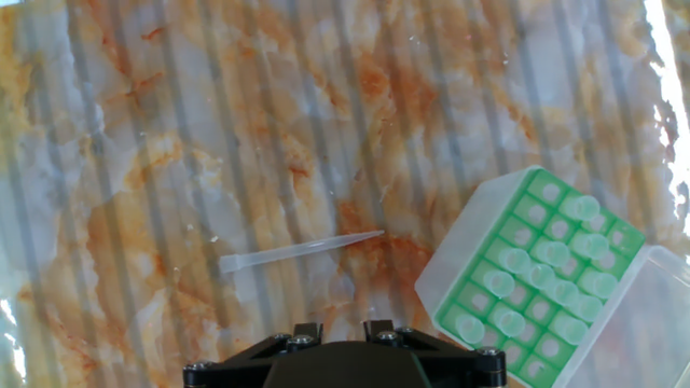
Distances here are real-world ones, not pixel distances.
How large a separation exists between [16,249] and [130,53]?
0.210m

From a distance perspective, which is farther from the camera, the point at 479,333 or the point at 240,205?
the point at 240,205

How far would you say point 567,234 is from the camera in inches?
12.34

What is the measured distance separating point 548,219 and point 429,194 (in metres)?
0.148

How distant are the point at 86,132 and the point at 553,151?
43.1 cm

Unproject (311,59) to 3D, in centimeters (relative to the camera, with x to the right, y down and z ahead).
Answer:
(-3.5, -13.1, 45.2)

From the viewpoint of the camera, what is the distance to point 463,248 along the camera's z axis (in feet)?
1.169

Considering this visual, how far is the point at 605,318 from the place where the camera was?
1.060 ft

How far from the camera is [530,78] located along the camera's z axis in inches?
17.82

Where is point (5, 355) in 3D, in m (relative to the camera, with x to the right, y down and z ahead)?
(-0.319, 0.143, 0.450)

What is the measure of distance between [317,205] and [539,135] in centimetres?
21.6

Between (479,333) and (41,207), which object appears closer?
(479,333)

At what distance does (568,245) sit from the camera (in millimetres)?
313

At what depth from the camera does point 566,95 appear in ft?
1.485

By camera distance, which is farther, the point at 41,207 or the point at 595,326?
the point at 41,207

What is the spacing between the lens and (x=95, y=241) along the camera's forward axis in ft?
1.476

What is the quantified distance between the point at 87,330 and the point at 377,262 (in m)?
0.274

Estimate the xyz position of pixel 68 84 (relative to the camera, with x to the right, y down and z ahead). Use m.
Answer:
(-0.259, -0.107, 0.451)

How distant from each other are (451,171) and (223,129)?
0.703 ft

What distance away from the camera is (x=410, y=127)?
1.483ft

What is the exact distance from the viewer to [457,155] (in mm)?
452
